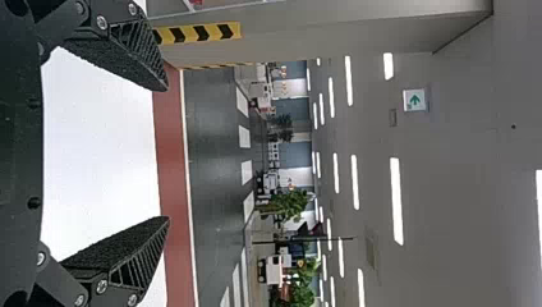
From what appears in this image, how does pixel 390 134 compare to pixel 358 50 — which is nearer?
pixel 358 50

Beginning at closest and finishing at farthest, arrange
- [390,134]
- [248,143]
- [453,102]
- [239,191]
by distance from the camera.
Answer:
1. [453,102]
2. [390,134]
3. [239,191]
4. [248,143]

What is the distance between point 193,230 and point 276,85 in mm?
7241

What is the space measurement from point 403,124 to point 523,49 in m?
1.939

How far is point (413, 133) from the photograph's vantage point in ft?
11.374

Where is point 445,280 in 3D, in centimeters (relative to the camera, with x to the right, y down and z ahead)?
(180.3, 135.9, 291.0)

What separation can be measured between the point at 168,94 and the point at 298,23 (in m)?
1.434

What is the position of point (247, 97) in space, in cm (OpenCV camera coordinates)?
(-84.9, -166.5, 849.6)

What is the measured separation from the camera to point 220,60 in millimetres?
2746

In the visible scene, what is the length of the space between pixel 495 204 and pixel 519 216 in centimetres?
21.8

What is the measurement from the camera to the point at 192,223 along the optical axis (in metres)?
3.209

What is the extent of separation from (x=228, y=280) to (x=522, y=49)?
4726mm

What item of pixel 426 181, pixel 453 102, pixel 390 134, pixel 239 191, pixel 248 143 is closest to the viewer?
pixel 453 102

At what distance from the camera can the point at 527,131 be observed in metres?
1.829

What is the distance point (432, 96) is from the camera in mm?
2962

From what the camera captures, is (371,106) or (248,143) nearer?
(371,106)

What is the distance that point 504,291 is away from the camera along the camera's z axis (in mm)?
2120

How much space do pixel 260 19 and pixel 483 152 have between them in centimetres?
209.0

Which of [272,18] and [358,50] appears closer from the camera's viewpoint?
[272,18]

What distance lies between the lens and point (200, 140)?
368.5cm

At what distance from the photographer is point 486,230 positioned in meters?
2.263

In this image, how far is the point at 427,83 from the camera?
304.4 centimetres

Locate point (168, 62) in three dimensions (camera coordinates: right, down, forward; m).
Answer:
(-1.042, -0.879, 2.692)
